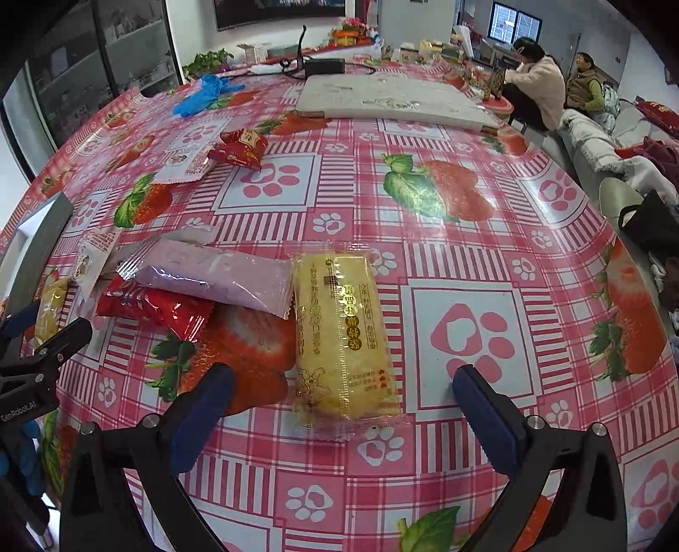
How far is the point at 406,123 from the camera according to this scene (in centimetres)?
23.5

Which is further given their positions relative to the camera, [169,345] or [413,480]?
[169,345]

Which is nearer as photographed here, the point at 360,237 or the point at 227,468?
the point at 227,468

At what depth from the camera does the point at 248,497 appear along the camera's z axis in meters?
0.08

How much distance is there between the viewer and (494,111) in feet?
2.79

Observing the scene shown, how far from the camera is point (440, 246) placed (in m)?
0.15

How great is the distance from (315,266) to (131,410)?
13.0 centimetres

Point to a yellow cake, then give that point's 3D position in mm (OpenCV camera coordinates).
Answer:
[344,336], at (1, 19, 107)

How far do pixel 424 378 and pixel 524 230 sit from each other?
5.34 inches

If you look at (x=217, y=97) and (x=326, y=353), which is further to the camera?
(x=217, y=97)

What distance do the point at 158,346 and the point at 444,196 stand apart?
0.683 feet

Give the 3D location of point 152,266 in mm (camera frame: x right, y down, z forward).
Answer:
(-95, -12, 106)

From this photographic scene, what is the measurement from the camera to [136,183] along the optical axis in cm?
19.7

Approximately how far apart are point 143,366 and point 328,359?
105mm

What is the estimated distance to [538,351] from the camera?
0.11 metres

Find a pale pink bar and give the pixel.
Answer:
[212, 276]

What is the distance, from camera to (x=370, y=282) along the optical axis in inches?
4.81

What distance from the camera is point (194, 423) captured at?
69 millimetres

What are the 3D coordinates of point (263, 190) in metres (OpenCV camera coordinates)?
(-0.057, -0.073, 0.173)
